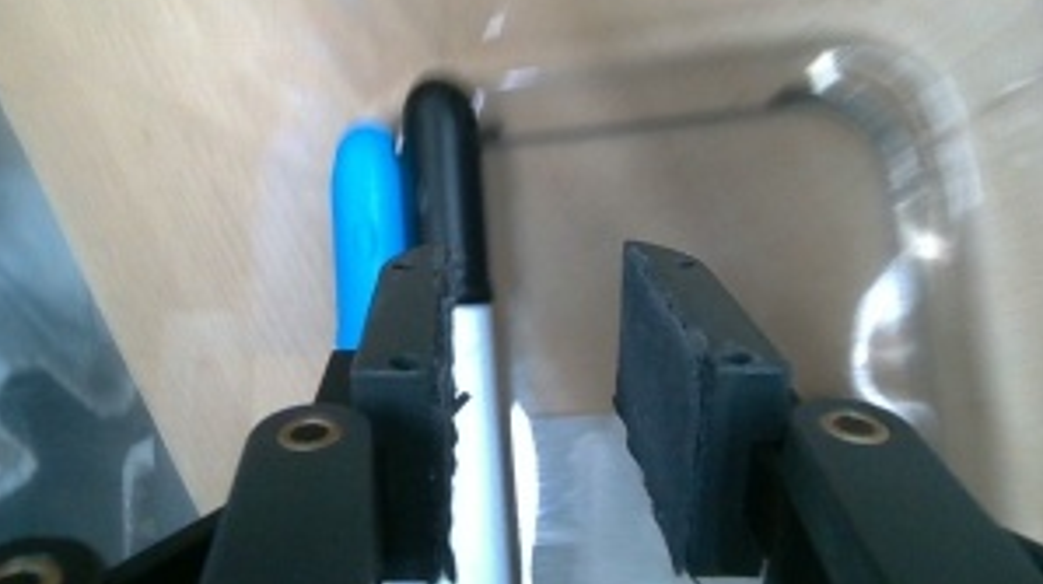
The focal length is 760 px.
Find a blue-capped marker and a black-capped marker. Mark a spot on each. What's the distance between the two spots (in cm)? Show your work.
Blue-capped marker: pixel (369, 229), depth ≈ 15.3 cm
Black-capped marker: pixel (446, 208), depth ≈ 15.5 cm
Gap across the image ≈ 1.6 cm
Depth gap = 15.5 - 15.3 = 0.2 cm
Total distance = sqrt(gap across the image^2 + depth gap^2) = sqrt(1.6^2 + 0.2^2) = 1.6 cm
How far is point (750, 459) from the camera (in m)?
0.075
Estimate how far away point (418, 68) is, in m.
0.172
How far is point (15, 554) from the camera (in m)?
0.060
